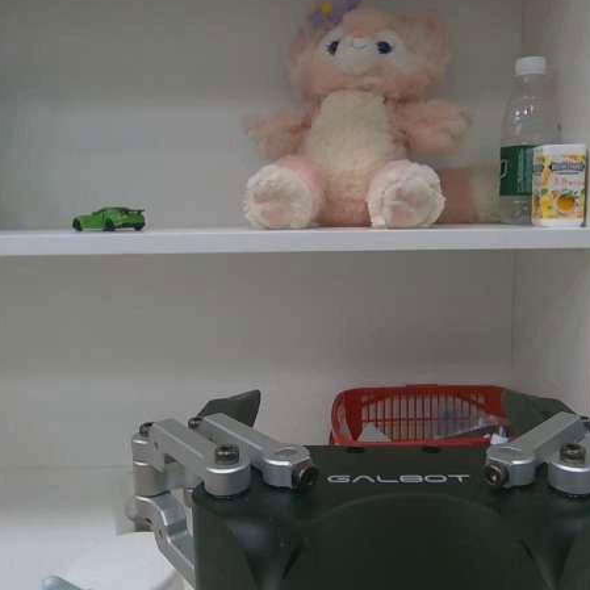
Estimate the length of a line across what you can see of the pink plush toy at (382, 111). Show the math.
Real size ~ 20.4 cm
Endpoints: (280, 111), (463, 111)
Apparent size = 463 - 280 = 183 px
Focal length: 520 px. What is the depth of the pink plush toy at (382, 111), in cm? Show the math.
Distance from the camera = focal length * real size / apparent size = 520 * 20.4 / 183 = 58.0 cm
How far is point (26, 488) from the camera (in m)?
0.687
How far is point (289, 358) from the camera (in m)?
0.726
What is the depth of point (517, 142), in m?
0.554
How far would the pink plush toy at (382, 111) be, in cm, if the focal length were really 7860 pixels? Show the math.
Distance from the camera = focal length * real size / apparent size = 7860 * 20.4 / 183 = 876.2 cm
